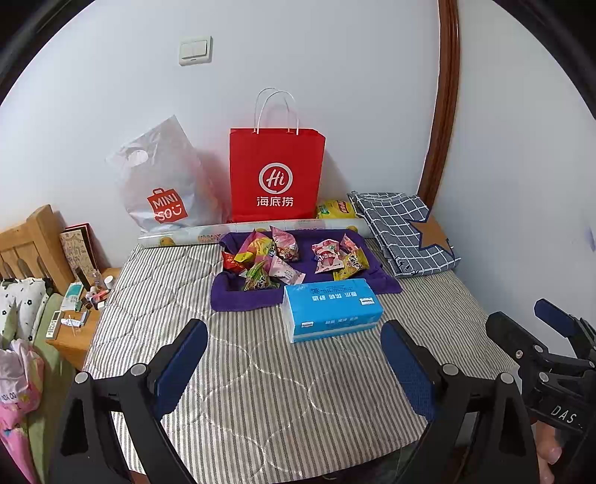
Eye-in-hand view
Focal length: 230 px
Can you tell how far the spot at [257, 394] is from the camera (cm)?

I'd say 28.4 cm.

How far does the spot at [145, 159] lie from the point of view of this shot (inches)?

I'd estimate 15.1 in.

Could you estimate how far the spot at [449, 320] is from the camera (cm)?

It's roughly 40.9 cm from the lens.

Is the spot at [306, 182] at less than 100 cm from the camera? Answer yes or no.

yes

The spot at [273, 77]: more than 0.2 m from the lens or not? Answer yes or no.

yes

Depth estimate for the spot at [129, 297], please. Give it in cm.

About 39.4 cm.

